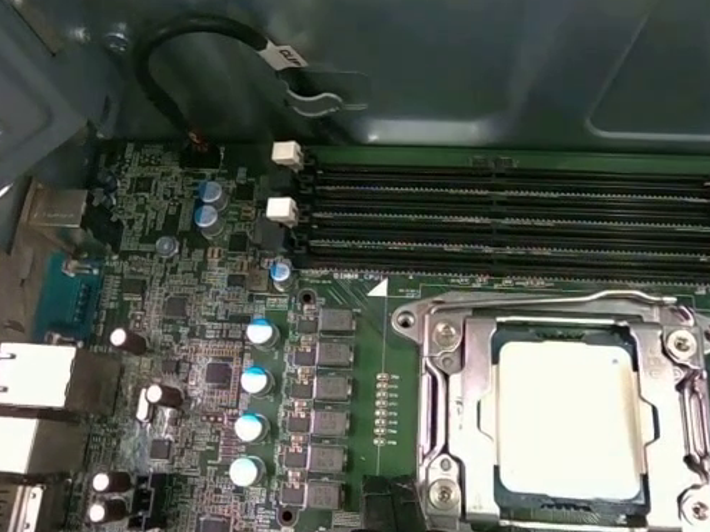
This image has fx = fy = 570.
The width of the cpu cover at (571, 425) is 4 cm.
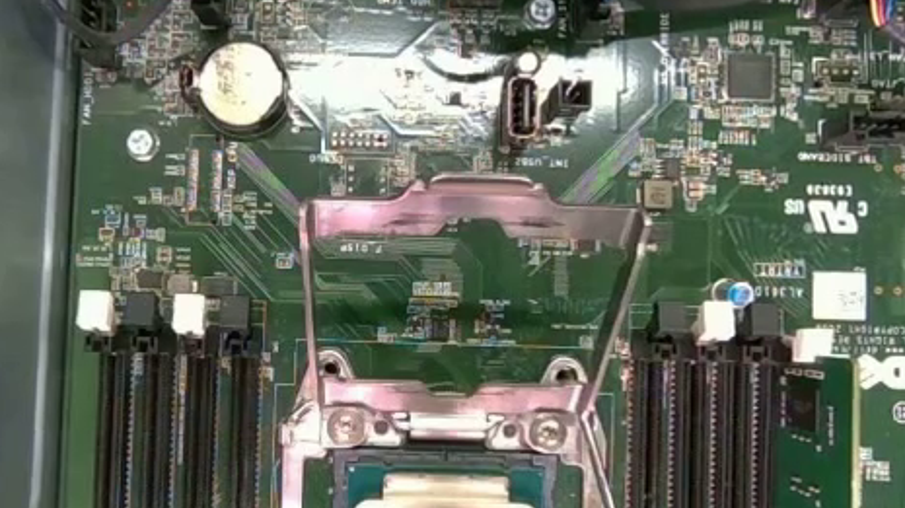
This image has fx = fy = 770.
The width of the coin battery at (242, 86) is 2 cm.
